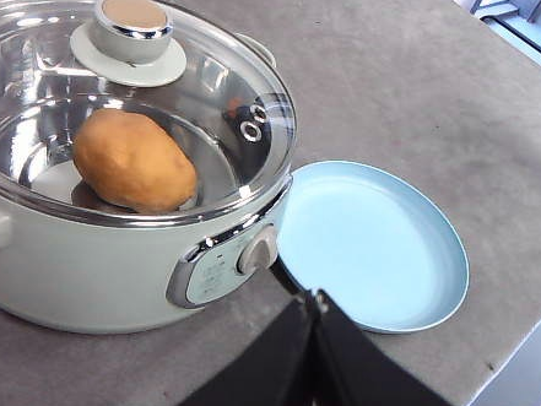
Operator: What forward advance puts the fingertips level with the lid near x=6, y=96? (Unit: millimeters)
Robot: About 292 millimeters
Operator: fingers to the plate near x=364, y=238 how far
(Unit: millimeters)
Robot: About 409 millimeters
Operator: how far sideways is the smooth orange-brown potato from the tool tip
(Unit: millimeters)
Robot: Left 125 millimeters
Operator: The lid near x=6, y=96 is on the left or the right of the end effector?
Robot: Left
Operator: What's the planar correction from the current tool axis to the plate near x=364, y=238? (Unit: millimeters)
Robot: Right 51 millimeters, down 156 millimeters
